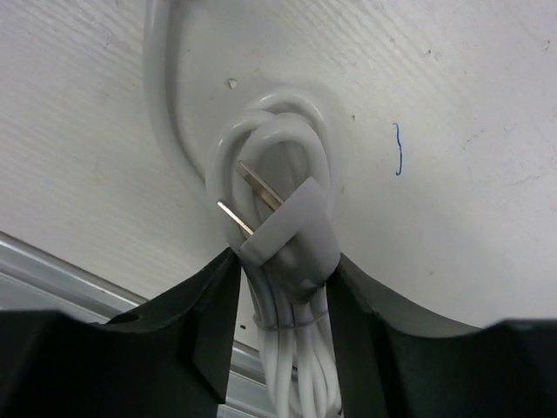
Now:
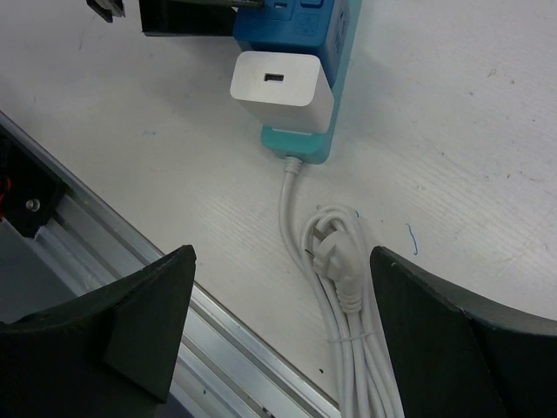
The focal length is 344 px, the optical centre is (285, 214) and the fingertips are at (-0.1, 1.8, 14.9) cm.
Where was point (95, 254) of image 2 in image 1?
out of view
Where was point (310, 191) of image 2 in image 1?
[208, 43]
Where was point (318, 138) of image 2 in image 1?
out of view
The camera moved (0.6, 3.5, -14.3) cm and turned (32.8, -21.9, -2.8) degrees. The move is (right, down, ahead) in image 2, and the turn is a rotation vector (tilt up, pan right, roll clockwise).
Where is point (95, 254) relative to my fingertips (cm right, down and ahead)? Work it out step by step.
Match in image 1: out of view, so can't triangulate
Depth by eye ≈ 33.5 cm
Right of the camera ≈ -18.8 cm
Down from the camera ≈ 4.0 cm
Offset = (right, down, depth) - fingertips = (-18.8, 4.0, 33.5) - (-0.1, 1.8, 14.9) = (-18.7, 2.2, 18.6) cm
Between the fingers? no
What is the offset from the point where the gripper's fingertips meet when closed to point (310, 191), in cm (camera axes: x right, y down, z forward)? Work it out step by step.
Match in image 1: (208, 43)
Lens distortion: small
Corrected for the turn = (208, 43) rotated by (-32.8, 21.9, 2.8) degrees = (349, 255)
Disparity in y = 255 - 191 = 64 px
Pixels from centre = 255 - 214 = 41 px
Depth = (focal length × move down - pixels from centre × move ahead) / disparity = (344 × 3.5 - 41 × (-14.3)) / 64 = (1204 - (-586.3)) / 64 = 1790.3 / 64 = 28.0 cm
Right of the camera = (x - centre x) × depth / focal length = (310 - 285) × 28.0 / 344 = 2.0 cm
Down from the camera = (y - centre y) × depth / focal length = (191 - 214) × 28.0 / 344 = -1.9 cm
Offset = (right, down, depth) - fingertips = (2.0, -1.9, 28.0) - (-0.1, 1.8, 14.9) = (2.1, -3.7, 13.1) cm
Between the fingers? no
